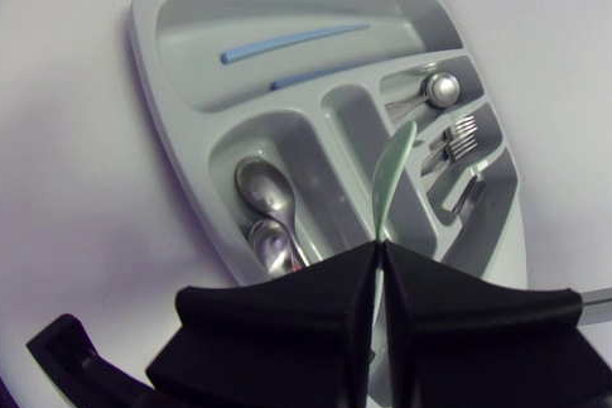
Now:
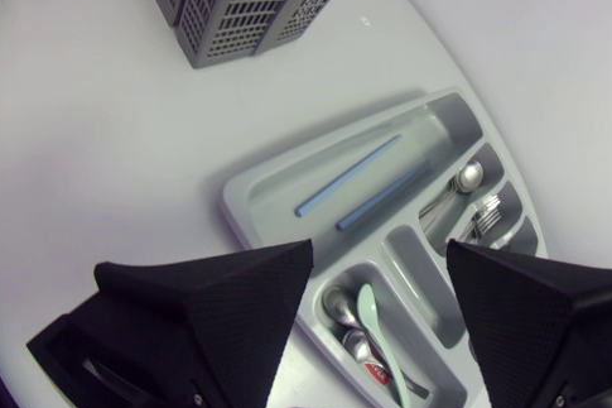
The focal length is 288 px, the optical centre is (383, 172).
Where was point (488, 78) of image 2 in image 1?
[472, 16]
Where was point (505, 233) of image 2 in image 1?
[480, 159]
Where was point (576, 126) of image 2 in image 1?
[561, 76]
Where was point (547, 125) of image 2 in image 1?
[530, 71]
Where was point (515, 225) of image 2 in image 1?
[492, 154]
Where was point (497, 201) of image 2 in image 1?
[474, 127]
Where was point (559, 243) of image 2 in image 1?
[532, 201]
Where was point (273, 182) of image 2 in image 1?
[199, 11]
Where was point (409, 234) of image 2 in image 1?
[362, 103]
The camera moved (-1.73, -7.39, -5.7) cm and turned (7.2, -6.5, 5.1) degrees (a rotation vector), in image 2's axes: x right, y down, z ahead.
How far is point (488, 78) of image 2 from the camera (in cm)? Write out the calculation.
Match in image 1: (472, 16)
Lens distortion: too large to triangulate
Depth ≈ 61.4 cm
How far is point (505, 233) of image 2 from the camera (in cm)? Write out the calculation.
Match in image 1: (480, 159)
Lens distortion: too large to triangulate
Depth ≈ 37.0 cm
